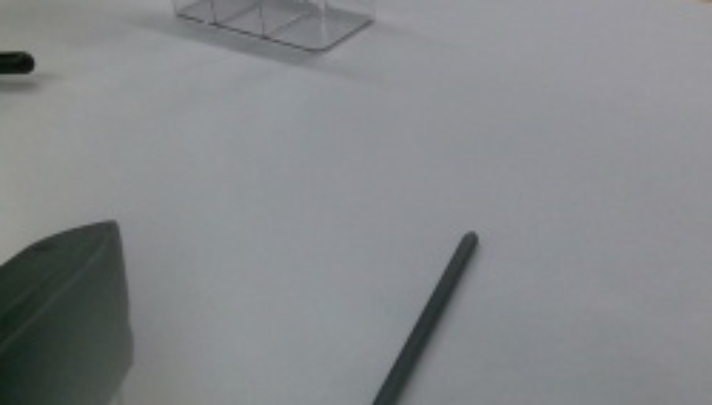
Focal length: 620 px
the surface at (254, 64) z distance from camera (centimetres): 34.9
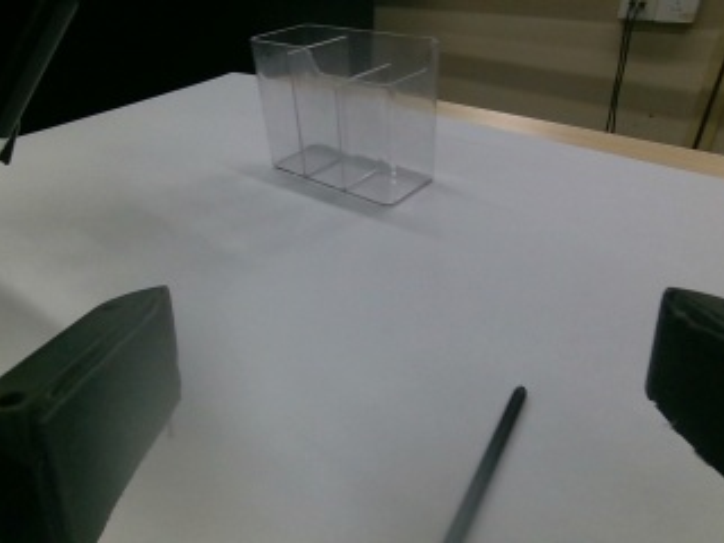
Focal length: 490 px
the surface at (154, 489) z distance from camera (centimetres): 18.2
